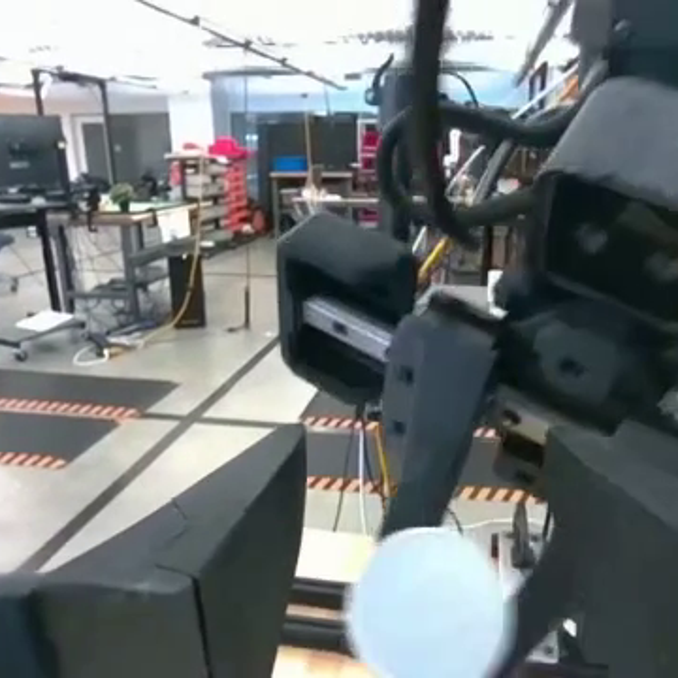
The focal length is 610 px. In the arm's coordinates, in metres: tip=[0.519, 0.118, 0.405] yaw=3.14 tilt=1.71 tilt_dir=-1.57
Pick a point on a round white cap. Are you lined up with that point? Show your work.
Round white cap: pixel (428, 603)
Going straight down, the gripper lands at: (428, 526)
Offset right in the picture: about -0.001 m
Offset up in the picture: about -0.009 m
Picture right, in the arm's axes = (cos(yaw), sin(yaw)) = (cos(3.14), sin(3.14)) = (-1.000, 0.002)
Picture up, in the arm's axes = (-sin(yaw), cos(yaw)) = (-0.002, -1.000)
Move = offset right * picture right + offset up * picture up = -0.001 * (-1.000, 0.002) + (-0.009) * (-0.002, -1.000) = (0.001, 0.009) m
Goal = tip + move = (0.519, 0.118) + (0.001, 0.009) = (0.520, 0.127) m
Length of the move = sqrt(0.001^2 + 0.009^2) = 0.009 m
Lined up (within 0.02 m)? 0.009 < 0.02, so yes
